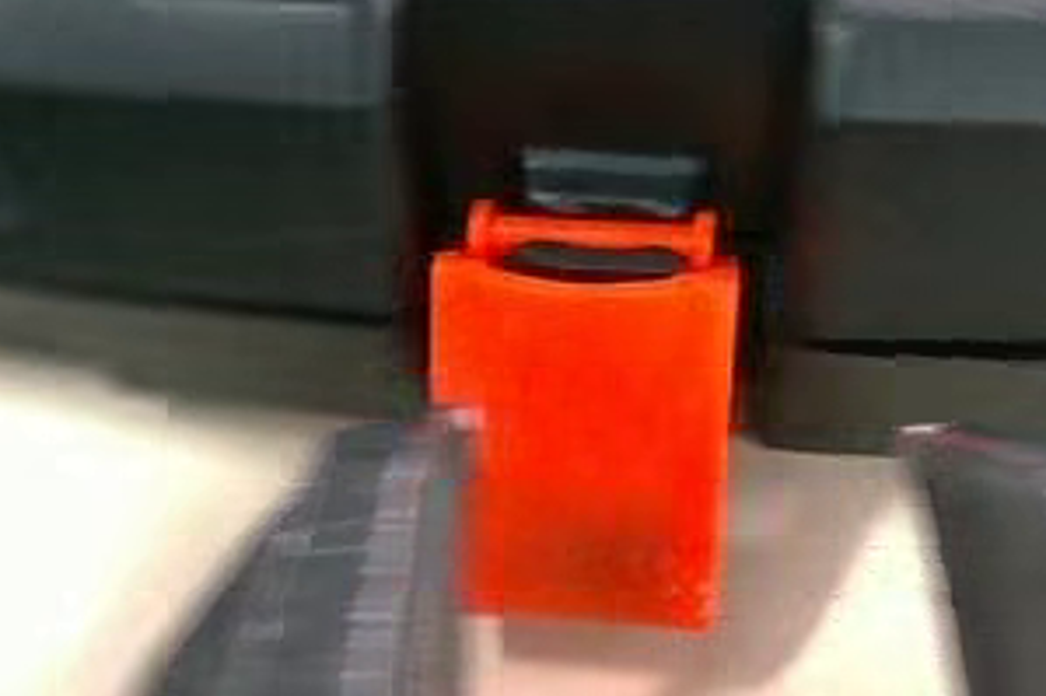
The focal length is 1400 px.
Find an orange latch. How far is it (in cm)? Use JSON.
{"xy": [582, 334], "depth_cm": 12.5}
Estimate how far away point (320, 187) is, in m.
0.126
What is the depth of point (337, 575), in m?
0.076
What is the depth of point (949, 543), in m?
0.106
